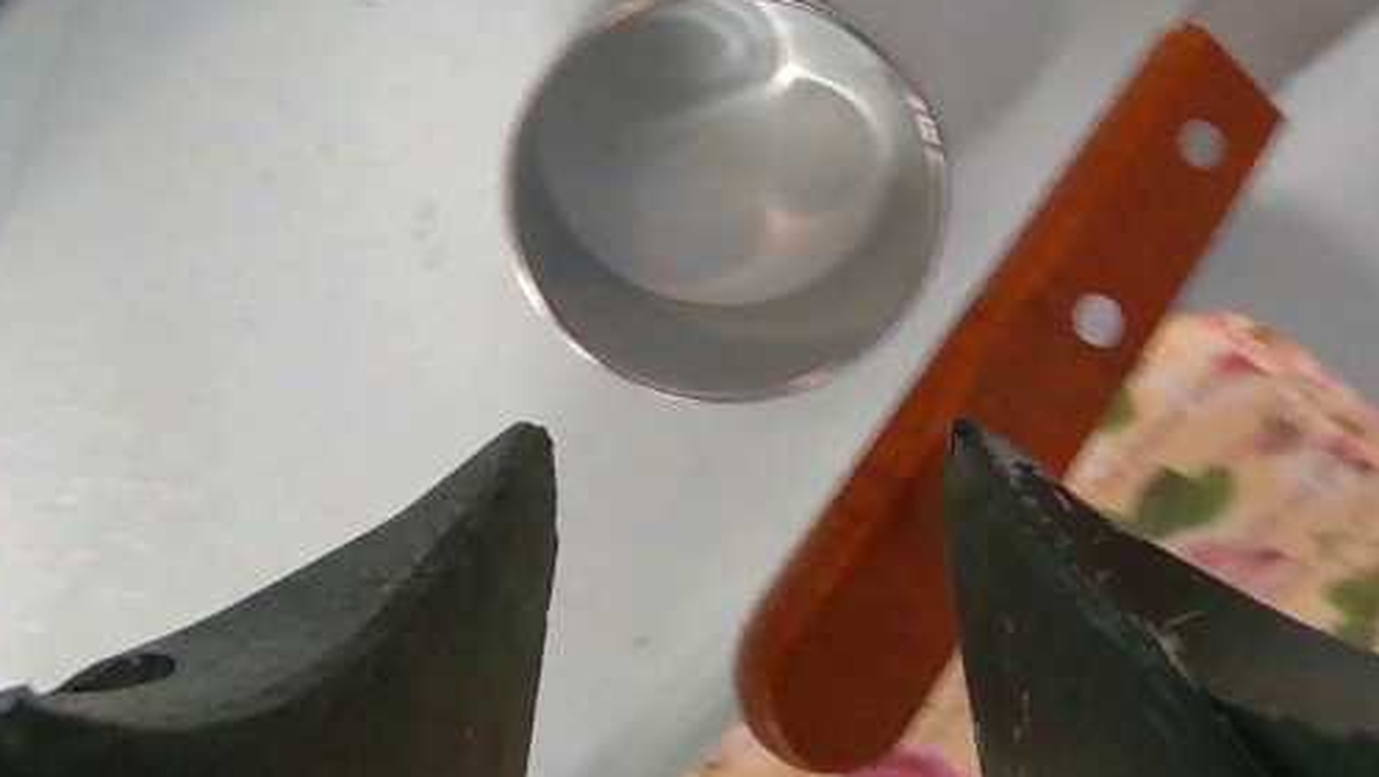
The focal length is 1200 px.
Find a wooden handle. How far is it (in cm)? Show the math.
Location: (844, 647)
Endpoints: (777, 754), (1220, 49)
Span in pixels = √((1220 - 777)² + (754 - 49)²) = 833 px
Actual span ≈ 11.2 cm
Distance = focal length × actual span / span in pixels = 1200 × 11.2 / 833 = 16.1 cm
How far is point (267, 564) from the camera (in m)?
0.25
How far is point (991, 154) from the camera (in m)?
0.22
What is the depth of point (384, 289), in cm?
22.9
